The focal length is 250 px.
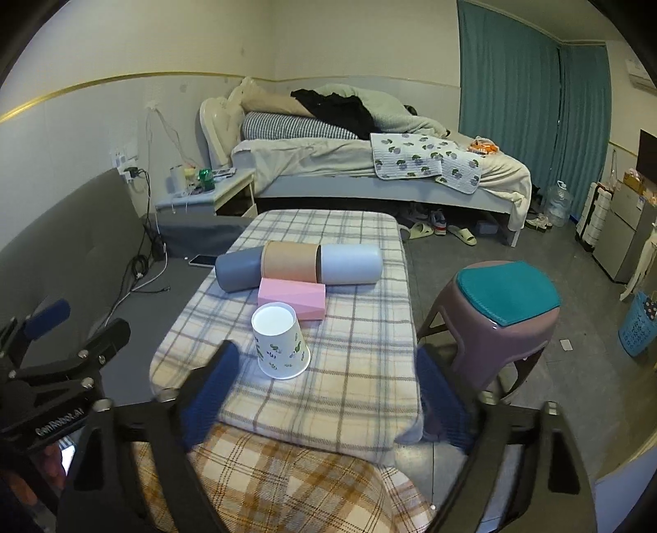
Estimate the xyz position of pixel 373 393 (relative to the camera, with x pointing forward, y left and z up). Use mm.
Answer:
(285, -55, -145)

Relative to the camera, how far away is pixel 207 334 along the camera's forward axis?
36.5cm

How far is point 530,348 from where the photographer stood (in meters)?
0.42

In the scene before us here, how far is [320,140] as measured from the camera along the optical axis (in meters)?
1.38

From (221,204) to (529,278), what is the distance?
4.112ft

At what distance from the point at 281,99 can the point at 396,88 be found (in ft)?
4.89

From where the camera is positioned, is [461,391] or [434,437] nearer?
[461,391]

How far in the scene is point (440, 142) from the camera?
1.31m

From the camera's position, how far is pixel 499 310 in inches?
17.16

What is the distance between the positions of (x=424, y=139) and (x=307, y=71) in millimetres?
1829

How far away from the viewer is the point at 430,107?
219.6 cm

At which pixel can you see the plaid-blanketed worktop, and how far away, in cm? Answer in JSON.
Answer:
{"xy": [348, 389], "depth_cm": 29.2}

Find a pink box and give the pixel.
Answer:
[292,298]

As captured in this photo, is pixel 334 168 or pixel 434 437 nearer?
pixel 434 437

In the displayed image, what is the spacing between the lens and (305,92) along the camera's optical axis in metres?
1.48

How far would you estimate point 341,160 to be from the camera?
1.37m

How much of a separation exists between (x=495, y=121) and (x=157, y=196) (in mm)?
3375

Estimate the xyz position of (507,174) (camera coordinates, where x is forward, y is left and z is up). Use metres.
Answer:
(1.184, -1.107, 0.625)

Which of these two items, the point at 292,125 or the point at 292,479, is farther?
the point at 292,125
